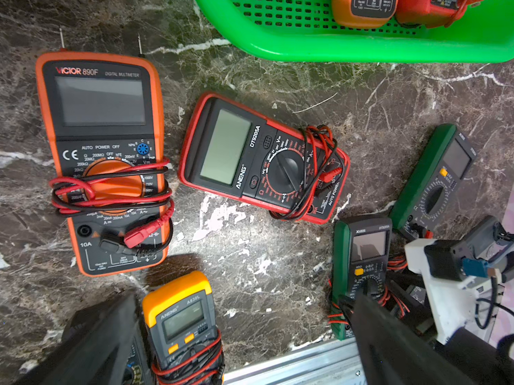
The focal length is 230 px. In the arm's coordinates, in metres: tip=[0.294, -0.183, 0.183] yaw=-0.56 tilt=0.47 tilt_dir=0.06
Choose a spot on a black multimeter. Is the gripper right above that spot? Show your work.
Black multimeter: pixel (362, 235)
Where the gripper would land: (184, 197)
Gap right in the image ≈ 0.228 m
Gap up in the image ≈ -0.067 m
Image right, in the arm's axes = (cos(yaw), sin(yaw)) = (cos(-0.56), sin(-0.56)) = (0.847, -0.531)
Image up, in the arm's axes = (-sin(yaw), cos(yaw)) = (0.531, 0.847)
Move = gap right × image right + gap up × image up = 0.228 × (0.847, -0.531) + (-0.067) × (0.531, 0.847) = (0.158, -0.178) m
Target = tip + move = (0.294, -0.183) + (0.158, -0.178) = (0.452, -0.361) m
Distance to move = √(0.158² + (-0.178)²) = 0.238 m
Lined up (within 0.02 m)? 0.238 ≥ 0.02, so no
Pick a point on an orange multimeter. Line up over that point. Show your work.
Orange multimeter: pixel (98, 91)
Where the gripper would land: (184, 197)
Gap right in the image ≈ -0.062 m
Gap up in the image ≈ 0.092 m
Image right, in the arm's axes = (cos(yaw), sin(yaw)) = (cos(-0.56), sin(-0.56)) = (0.847, -0.531)
Image up, in the arm's axes = (-sin(yaw), cos(yaw)) = (0.531, 0.847)
Move = gap right × image right + gap up × image up = -0.062 × (0.847, -0.531) + 0.092 × (0.531, 0.847) = (-0.004, 0.111) m
Target = tip + move = (0.294, -0.183) + (-0.004, 0.111) = (0.290, -0.072) m
Distance to move = √((-0.004)² + 0.111²) = 0.111 m
Lined up before the move (within 0.02 m)? 0.111 ≥ 0.02, so no
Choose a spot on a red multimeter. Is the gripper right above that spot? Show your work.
Red multimeter: pixel (245, 159)
Where the gripper would land: (184, 197)
Gap right in the image ≈ 0.055 m
Gap up in the image ≈ 0.040 m
Image right, in the arm's axes = (cos(yaw), sin(yaw)) = (cos(-0.56), sin(-0.56)) = (0.847, -0.531)
Image up, in the arm's axes = (-sin(yaw), cos(yaw)) = (0.531, 0.847)
Move = gap right × image right + gap up × image up = 0.055 × (0.847, -0.531) + 0.040 × (0.531, 0.847) = (0.068, 0.005) m
Target = tip + move = (0.294, -0.183) + (0.068, 0.005) = (0.362, -0.178) m
Distance to move = √(0.068² + 0.005²) = 0.068 m
Lined up (within 0.02 m)? 0.068 ≥ 0.02, so no
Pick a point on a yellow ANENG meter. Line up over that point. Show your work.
Yellow ANENG meter: pixel (178, 308)
Where the gripper would land: (184, 197)
Gap right in the image ≈ -0.016 m
Gap up in the image ≈ -0.097 m
Image right, in the arm's axes = (cos(yaw), sin(yaw)) = (cos(-0.56), sin(-0.56)) = (0.847, -0.531)
Image up, in the arm's axes = (-sin(yaw), cos(yaw)) = (0.531, 0.847)
Move = gap right × image right + gap up × image up = -0.016 × (0.847, -0.531) + (-0.097) × (0.531, 0.847) = (-0.065, -0.074) m
Target = tip + move = (0.294, -0.183) + (-0.065, -0.074) = (0.229, -0.257) m
Distance to move = √((-0.065)² + (-0.074)²) = 0.098 m
Lined up before the move (within 0.02 m)? 0.098 ≥ 0.02, so no
